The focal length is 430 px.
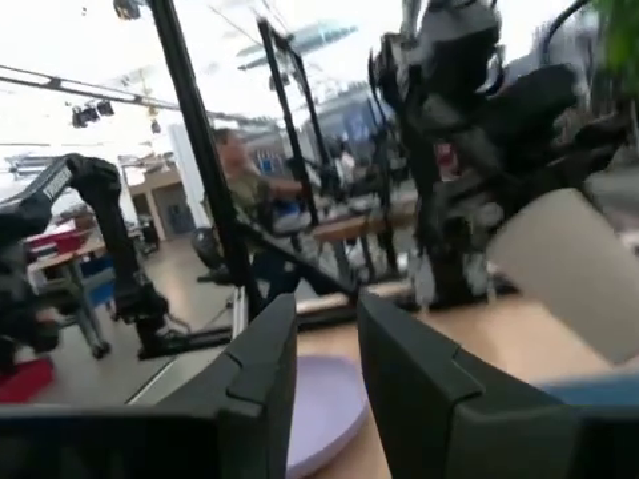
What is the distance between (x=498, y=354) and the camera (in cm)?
54.0

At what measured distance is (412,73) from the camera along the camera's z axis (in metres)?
0.432

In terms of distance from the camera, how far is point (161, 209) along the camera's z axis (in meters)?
4.911

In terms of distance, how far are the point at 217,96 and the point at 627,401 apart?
187.65 inches

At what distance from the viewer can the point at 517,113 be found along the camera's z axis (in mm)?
353

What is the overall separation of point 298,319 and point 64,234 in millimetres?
3504

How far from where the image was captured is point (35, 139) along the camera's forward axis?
178.88 inches

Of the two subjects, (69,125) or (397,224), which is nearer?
(397,224)

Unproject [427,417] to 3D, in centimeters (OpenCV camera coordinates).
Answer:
(1.7, 2.8, 7.0)

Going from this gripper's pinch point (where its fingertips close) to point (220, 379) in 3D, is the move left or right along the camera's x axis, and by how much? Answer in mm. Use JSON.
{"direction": "left", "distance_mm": 18}

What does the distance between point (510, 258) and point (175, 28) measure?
0.657m

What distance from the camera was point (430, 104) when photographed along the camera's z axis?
0.419m

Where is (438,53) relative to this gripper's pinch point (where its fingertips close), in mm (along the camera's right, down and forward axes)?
(95, -172, 252)

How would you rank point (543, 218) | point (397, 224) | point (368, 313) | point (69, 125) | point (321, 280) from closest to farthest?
1. point (368, 313)
2. point (543, 218)
3. point (321, 280)
4. point (397, 224)
5. point (69, 125)

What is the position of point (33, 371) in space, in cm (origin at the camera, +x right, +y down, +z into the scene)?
(-224.7, 104.3, 322.1)

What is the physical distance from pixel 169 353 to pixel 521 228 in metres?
0.719

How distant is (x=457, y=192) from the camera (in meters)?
0.354

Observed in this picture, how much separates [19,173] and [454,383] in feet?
18.279

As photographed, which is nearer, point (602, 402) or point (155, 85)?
point (602, 402)

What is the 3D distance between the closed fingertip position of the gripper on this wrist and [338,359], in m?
0.481

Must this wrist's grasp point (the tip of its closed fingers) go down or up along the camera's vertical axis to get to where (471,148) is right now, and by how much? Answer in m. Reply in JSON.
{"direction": "up", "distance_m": 0.095}

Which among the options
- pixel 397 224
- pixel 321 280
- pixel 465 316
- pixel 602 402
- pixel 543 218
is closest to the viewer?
pixel 543 218

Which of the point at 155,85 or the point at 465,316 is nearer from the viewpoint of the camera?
the point at 465,316

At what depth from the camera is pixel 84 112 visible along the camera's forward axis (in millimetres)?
4717

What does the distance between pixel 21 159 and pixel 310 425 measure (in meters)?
5.257

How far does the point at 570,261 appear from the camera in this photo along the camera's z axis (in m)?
0.325

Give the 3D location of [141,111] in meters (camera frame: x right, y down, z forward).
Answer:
(-2.113, -1.525, 4.961)
